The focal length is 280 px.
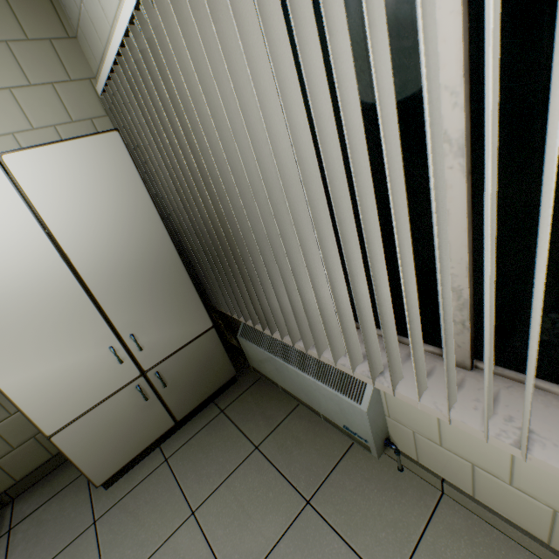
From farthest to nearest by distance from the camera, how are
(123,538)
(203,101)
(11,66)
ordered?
(11,66)
(123,538)
(203,101)

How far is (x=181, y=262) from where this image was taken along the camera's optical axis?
6.68 ft

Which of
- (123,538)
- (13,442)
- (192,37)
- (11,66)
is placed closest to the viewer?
(192,37)

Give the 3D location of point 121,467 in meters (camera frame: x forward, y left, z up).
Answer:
(1.98, 1.12, -1.33)

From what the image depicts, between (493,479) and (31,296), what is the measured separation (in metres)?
2.37

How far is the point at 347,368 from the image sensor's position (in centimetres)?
133

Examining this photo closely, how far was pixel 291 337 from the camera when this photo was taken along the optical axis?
153 centimetres

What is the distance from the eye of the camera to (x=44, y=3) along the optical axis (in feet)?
6.18

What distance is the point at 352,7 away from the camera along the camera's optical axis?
0.84m

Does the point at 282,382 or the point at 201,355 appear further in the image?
the point at 201,355

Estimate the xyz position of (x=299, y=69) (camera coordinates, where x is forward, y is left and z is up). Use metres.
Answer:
(1.07, -0.07, 0.80)

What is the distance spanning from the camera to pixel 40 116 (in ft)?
6.40

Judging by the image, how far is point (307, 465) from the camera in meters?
1.72

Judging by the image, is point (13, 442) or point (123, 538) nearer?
point (123, 538)

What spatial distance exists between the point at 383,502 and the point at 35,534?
225 centimetres

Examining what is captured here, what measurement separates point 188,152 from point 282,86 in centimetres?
79

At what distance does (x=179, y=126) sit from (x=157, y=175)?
51 cm

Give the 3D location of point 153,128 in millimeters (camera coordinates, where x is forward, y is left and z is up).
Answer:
(1577, 712, 850)

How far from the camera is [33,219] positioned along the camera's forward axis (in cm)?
150

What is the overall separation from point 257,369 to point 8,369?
5.01ft

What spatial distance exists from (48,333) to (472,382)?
2.14 meters

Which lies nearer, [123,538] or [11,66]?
[123,538]

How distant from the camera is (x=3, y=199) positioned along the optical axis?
1418 millimetres
